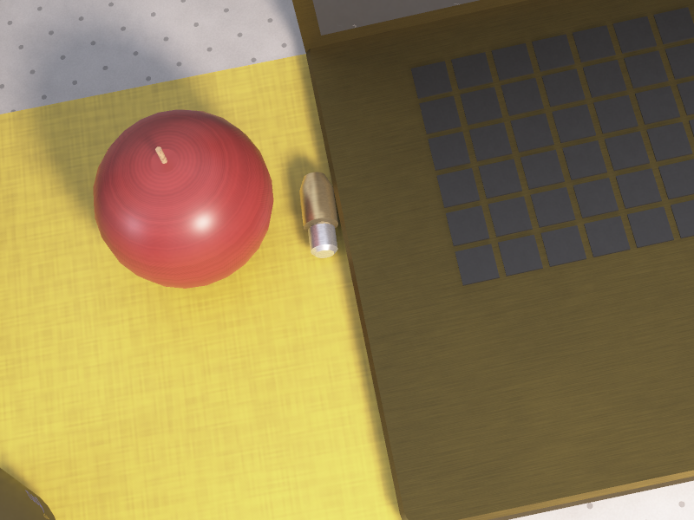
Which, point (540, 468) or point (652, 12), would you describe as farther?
point (652, 12)

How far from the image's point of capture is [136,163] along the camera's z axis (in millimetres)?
566

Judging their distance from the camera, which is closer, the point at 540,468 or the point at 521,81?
the point at 540,468

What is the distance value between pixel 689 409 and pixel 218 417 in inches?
7.78

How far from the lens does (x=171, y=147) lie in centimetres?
56.6

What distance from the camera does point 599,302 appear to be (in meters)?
0.580

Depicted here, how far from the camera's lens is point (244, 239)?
1.890 feet

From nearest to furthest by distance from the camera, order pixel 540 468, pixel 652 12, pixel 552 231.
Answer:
1. pixel 540 468
2. pixel 552 231
3. pixel 652 12

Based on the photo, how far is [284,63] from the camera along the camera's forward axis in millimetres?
659

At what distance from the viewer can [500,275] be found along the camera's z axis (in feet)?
1.937

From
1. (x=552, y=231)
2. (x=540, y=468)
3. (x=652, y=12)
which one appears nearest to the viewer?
(x=540, y=468)

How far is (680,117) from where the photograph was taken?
0.610m

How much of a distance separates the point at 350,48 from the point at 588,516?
241mm

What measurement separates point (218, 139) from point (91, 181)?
0.330ft

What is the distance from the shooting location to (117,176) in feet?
1.865

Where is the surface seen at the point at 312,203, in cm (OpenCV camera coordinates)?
(-1.5, -2.5, 61.1)

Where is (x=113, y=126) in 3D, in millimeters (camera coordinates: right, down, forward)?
(-112, -64, 656)

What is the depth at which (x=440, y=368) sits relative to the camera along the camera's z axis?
1.893 ft

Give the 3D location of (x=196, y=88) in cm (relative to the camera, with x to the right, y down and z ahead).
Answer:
(-7.2, -8.2, 65.9)

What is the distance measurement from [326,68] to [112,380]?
0.572 ft

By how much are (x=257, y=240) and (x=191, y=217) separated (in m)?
0.037

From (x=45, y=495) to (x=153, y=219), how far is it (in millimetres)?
130
